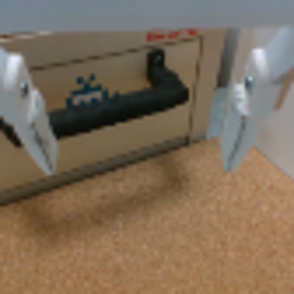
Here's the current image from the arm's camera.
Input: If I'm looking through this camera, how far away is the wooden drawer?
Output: 0.474 metres
